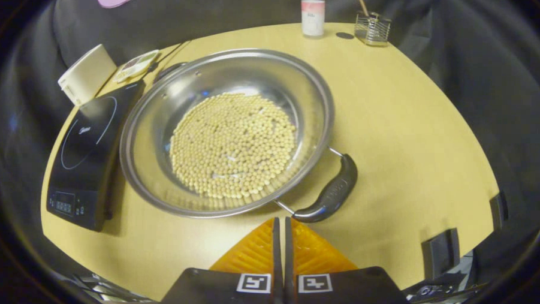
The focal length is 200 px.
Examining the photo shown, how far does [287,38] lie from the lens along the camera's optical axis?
1.486ft

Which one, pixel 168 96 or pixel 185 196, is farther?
pixel 168 96

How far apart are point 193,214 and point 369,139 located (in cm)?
24.9

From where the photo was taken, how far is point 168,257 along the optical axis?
192 millimetres

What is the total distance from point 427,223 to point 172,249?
1.093 feet

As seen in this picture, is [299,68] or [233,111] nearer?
[299,68]

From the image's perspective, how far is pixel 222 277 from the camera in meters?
0.067

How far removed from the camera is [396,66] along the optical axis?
354 mm

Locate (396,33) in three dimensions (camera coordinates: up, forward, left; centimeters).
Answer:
(55.2, 52.8, -51.8)

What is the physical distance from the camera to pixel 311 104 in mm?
237

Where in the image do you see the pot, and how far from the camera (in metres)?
[226, 133], 0.275 metres

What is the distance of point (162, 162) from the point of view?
249 mm

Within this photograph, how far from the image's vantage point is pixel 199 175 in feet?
0.795

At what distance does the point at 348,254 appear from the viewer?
0.577 ft

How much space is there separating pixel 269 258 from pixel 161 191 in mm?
164

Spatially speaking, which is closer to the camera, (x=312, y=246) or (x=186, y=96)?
(x=312, y=246)

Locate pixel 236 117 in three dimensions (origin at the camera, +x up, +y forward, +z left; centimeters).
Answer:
(5.9, 29.0, 5.2)
